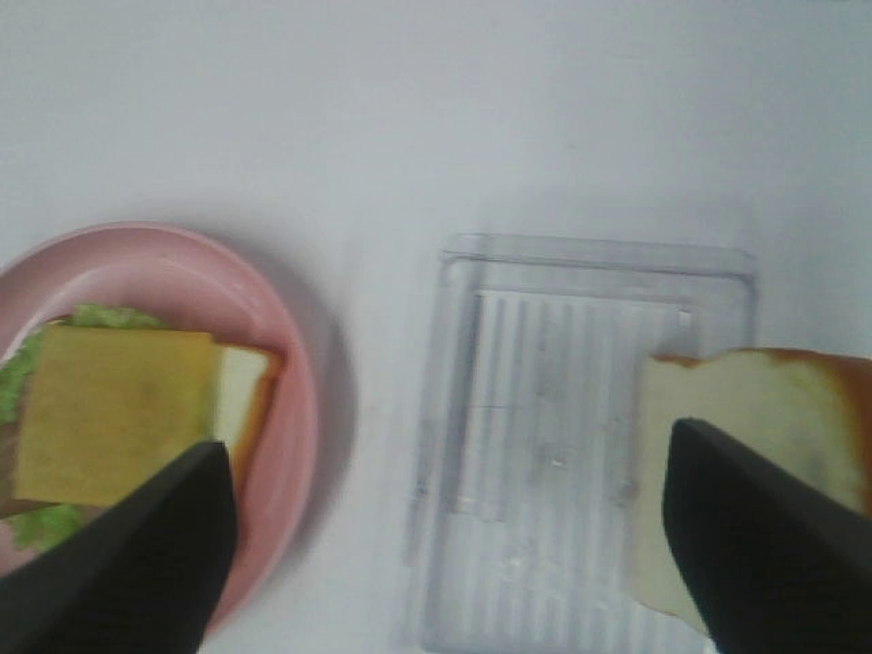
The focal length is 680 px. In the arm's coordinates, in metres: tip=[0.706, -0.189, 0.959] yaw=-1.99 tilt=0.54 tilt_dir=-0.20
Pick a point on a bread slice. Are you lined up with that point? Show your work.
Bread slice: at (797, 405)
Spot straight below the gripper: (482, 435)
Error right in the image ≈ 0.101 m
Error up in the image ≈ 0.014 m
Image right, in the arm's axes = (cos(yaw), sin(yaw)) = (cos(-1.99), sin(-1.99)) = (-0.407, -0.913)
Image up, in the arm's axes = (-sin(yaw), cos(yaw)) = (0.913, -0.407)
Move = error right × image right + error up × image up = 0.101 × (-0.407, -0.913) + 0.014 × (0.913, -0.407) = (-0.028, -0.098) m
Goal = tip + move = (0.706, -0.189) + (-0.028, -0.098) = (0.678, -0.287) m
Length of the move = √((-0.028)² + (-0.098)²) = 0.102 m
Lined up (within 0.02 m)? 0.102 ≥ 0.02, so no
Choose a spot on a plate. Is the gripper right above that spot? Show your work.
Plate: at (168, 271)
Spot straight below the gripper: (482, 435)
Error right in the image ≈ -0.159 m
Error up in the image ≈ 0.082 m
Image right, in the arm's axes = (cos(yaw), sin(yaw)) = (cos(-1.99), sin(-1.99)) = (-0.407, -0.913)
Image up, in the arm's axes = (-sin(yaw), cos(yaw)) = (0.913, -0.407)
Move = error right × image right + error up × image up = -0.159 × (-0.407, -0.913) + 0.082 × (0.913, -0.407) = (0.140, 0.112) m
Goal = tip + move = (0.706, -0.189) + (0.140, 0.112) = (0.846, -0.077) m
Length of the move = √(0.140² + 0.112²) = 0.179 m
Lined up (within 0.02 m)? 0.179 ≥ 0.02, so no
